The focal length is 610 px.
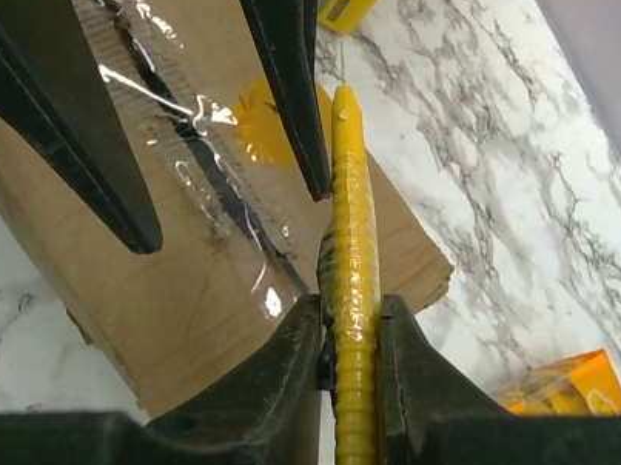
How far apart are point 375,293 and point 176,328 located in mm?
156

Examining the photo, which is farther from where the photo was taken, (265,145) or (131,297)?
(265,145)

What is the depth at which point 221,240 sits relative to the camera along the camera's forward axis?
11.14 inches

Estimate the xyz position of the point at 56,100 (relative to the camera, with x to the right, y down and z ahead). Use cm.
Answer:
(-4.7, -2.5, 11.9)

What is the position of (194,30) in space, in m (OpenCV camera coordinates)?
(-0.058, -0.103, 0.314)

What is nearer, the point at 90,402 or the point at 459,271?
the point at 90,402

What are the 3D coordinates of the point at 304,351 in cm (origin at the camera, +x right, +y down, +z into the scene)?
(-0.1, 2.1, 10.8)

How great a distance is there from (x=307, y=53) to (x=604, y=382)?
1.387 feet

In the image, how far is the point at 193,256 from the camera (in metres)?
0.28

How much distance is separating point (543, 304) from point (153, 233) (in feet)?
1.56

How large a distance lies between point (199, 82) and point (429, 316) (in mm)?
291

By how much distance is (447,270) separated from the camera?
12.26 inches

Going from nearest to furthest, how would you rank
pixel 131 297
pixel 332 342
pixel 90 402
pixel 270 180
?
1. pixel 332 342
2. pixel 131 297
3. pixel 270 180
4. pixel 90 402

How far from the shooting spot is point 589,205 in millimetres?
600

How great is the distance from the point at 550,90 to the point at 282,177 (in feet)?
1.49

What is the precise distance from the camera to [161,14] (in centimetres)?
31.0

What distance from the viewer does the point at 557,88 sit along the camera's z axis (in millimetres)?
642

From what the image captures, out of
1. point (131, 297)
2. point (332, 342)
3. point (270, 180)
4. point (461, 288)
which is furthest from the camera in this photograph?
point (461, 288)

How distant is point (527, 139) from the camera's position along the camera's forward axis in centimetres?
60.4

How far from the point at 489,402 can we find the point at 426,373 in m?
0.01

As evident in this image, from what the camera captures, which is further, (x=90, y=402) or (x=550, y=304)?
(x=550, y=304)

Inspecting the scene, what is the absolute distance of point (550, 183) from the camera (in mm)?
593

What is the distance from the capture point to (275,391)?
3.56 inches
